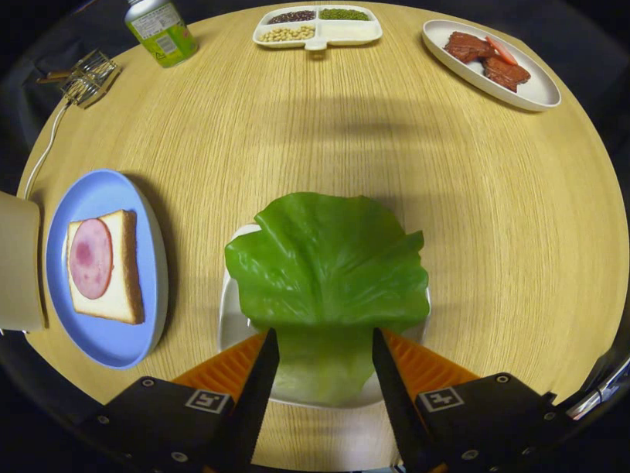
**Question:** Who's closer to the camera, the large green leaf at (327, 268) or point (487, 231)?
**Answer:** the large green leaf at (327, 268)

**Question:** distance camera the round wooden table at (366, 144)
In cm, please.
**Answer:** 18.7 cm

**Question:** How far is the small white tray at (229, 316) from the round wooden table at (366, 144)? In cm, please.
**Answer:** 18.3 cm

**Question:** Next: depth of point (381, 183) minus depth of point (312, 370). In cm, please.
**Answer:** 4.1 cm

